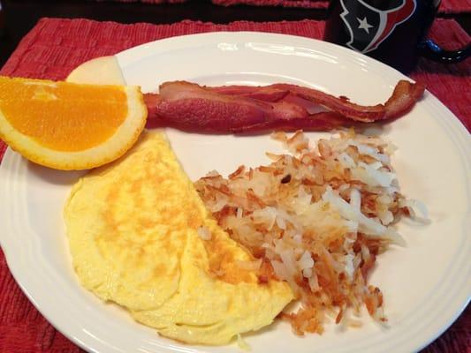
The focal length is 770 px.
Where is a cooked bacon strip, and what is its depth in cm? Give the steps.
Pixel: (266, 107)
Edge pixels: (149, 109), (420, 96)
Size in pixels = sqrt((420 - 149)^2 + (109 - 96)^2) = 271 px
True size ≈ 16.3 cm
Depth = focal length * true size / size in pixels = 770 * 16.3 / 271 = 46.3 cm
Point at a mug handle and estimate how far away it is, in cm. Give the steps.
Pixel: (443, 54)
Edge pixels: (419, 48), (468, 56)
Size in pixels = sqrt((468 - 419)^2 + (56 - 48)^2) = 50 px
True size ≈ 3.4 cm
Depth = focal length * true size / size in pixels = 770 * 3.4 / 50 = 52.4 cm
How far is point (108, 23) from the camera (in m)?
0.58
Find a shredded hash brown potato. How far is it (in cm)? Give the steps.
Pixel: (315, 221)
Edge pixels: (264, 166), (384, 319)
Size in pixels = sqrt((384 - 264)^2 + (319 - 166)^2) = 194 px
True size ≈ 10.2 cm
Depth = focal length * true size / size in pixels = 770 * 10.2 / 194 = 40.5 cm
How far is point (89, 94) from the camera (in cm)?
43.8
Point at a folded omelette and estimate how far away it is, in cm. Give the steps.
Pixel: (163, 250)
Edge pixels: (86, 176), (255, 329)
Size in pixels = sqrt((255 - 86)^2 + (329 - 176)^2) = 228 px
True size ≈ 11.6 cm
Depth = focal length * true size / size in pixels = 770 * 11.6 / 228 = 39.2 cm
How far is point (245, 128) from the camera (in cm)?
46.2
